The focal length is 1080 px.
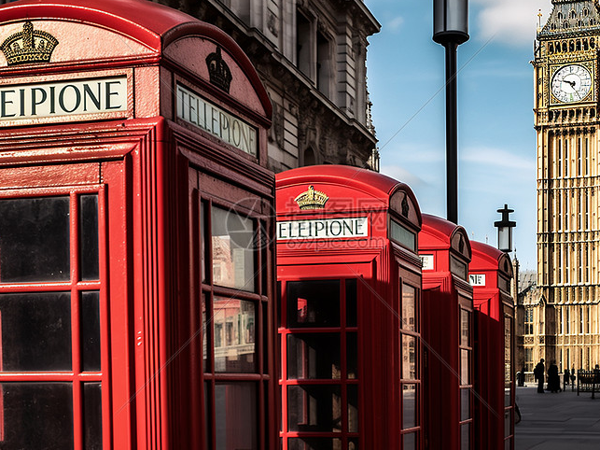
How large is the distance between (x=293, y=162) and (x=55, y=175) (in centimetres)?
2017

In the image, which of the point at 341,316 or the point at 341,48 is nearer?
the point at 341,316

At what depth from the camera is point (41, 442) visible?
3.66 m

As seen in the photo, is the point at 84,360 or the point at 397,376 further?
the point at 397,376

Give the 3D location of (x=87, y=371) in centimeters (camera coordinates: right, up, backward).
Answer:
(-71, -49, -363)

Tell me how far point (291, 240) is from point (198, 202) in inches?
95.9

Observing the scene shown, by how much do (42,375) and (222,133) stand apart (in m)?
1.12

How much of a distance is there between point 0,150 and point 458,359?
5011 mm

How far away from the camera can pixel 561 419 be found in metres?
25.8

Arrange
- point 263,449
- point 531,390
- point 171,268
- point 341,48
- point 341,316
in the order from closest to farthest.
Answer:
point 171,268
point 263,449
point 341,316
point 341,48
point 531,390

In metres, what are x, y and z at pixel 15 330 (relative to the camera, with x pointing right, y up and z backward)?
(-0.97, -0.36, -3.68)

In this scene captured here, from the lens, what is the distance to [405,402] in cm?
630

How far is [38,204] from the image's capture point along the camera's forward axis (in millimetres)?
3683

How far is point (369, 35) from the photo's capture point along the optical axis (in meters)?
31.6

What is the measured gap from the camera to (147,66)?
3.64m

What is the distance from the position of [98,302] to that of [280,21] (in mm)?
20349

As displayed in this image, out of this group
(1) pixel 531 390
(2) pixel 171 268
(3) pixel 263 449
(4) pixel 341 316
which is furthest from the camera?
(1) pixel 531 390

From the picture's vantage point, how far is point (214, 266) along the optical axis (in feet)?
12.8

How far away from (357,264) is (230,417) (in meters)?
2.11

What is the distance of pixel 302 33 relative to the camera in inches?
1044

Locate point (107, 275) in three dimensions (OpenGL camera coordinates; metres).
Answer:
(-0.64, -0.17, -3.58)

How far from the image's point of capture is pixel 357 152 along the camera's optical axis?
30022 mm

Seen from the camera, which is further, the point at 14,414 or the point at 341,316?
the point at 341,316
